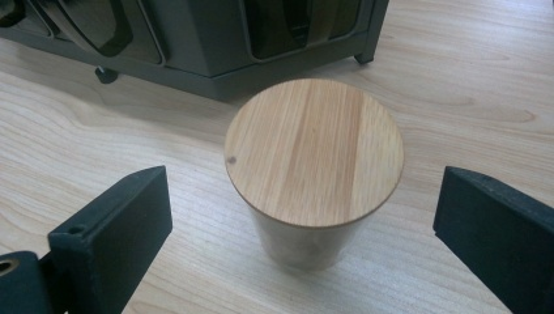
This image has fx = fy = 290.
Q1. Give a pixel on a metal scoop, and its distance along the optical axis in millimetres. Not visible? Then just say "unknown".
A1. unknown

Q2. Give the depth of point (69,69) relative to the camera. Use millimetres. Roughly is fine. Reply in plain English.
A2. About 248 mm from the camera.

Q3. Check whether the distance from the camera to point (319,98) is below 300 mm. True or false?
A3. true

